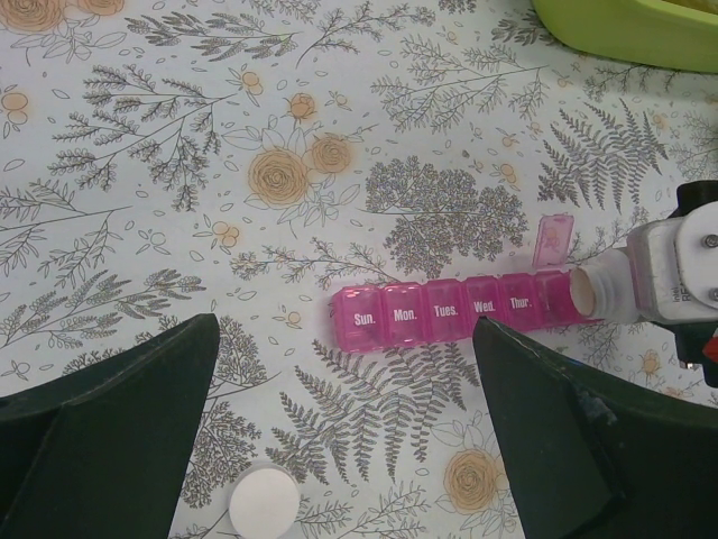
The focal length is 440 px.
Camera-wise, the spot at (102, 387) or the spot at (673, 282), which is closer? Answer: The spot at (102, 387).
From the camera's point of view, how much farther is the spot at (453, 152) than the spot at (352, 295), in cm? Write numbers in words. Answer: Seven centimetres.
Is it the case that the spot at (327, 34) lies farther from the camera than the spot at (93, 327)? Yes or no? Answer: Yes.
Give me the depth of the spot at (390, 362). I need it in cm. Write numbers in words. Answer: Twenty-nine centimetres.
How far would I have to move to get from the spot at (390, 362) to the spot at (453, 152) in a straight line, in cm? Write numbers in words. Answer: Sixteen centimetres.
